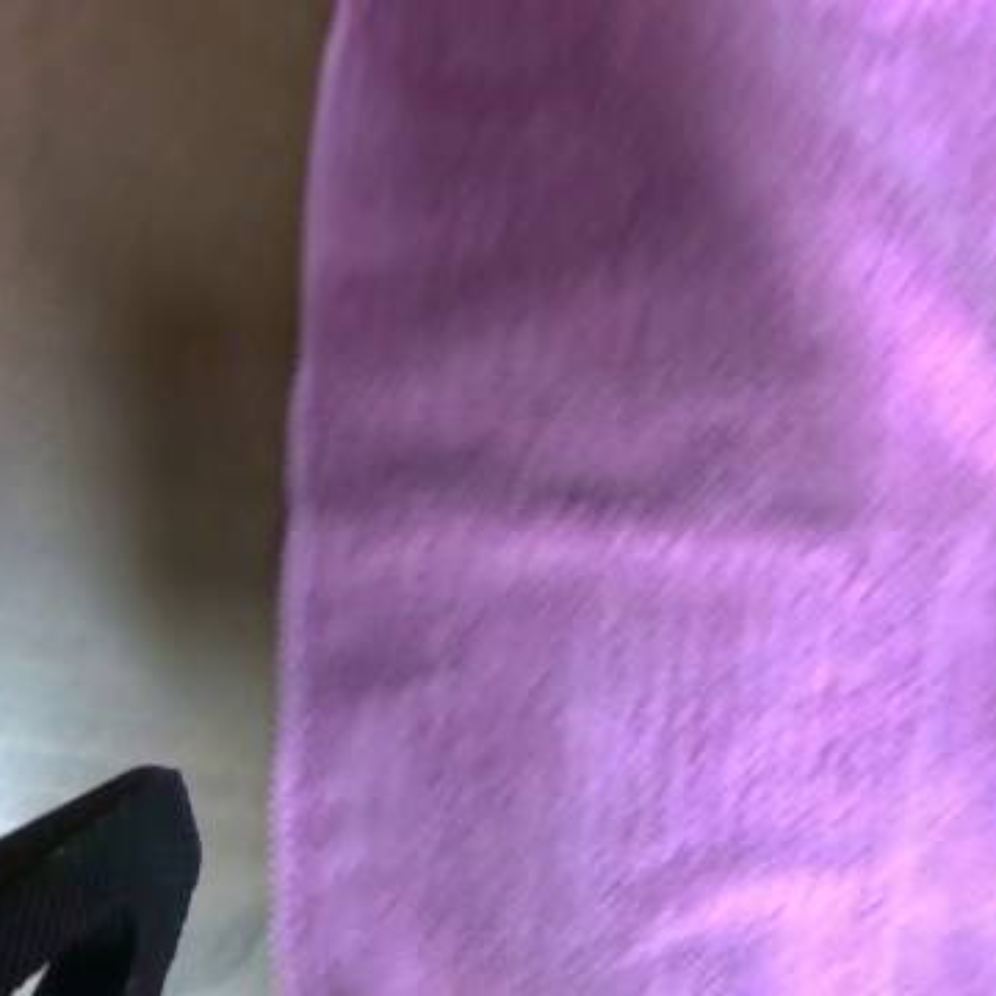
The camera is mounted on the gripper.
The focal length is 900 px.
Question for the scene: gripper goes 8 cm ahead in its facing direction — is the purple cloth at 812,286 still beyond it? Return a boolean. true
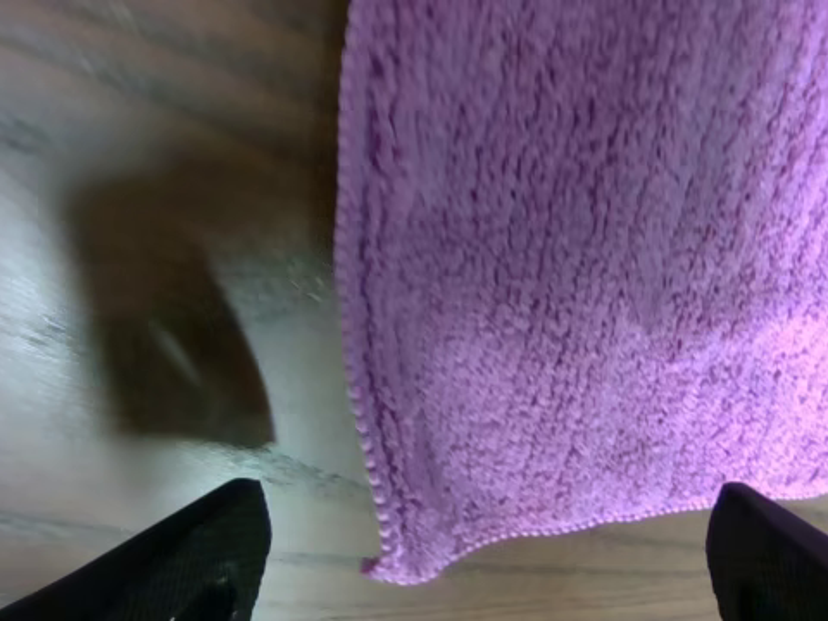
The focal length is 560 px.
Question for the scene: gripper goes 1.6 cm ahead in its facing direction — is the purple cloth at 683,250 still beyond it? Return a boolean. true
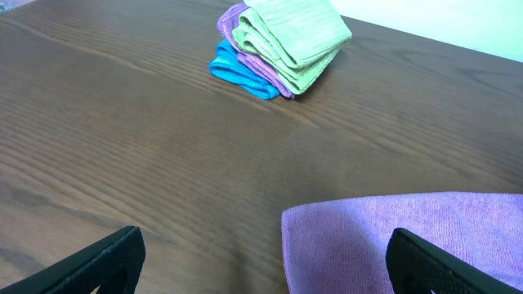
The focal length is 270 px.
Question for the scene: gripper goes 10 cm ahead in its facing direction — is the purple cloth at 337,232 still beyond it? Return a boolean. false
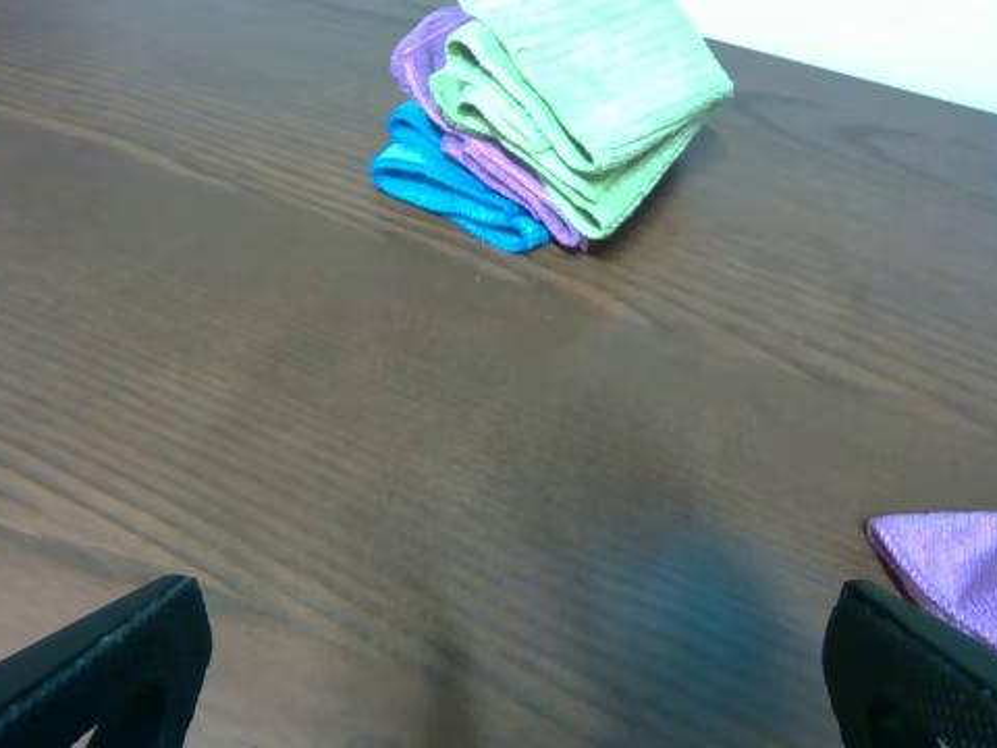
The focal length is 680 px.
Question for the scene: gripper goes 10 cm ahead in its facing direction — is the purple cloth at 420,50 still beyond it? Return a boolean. true
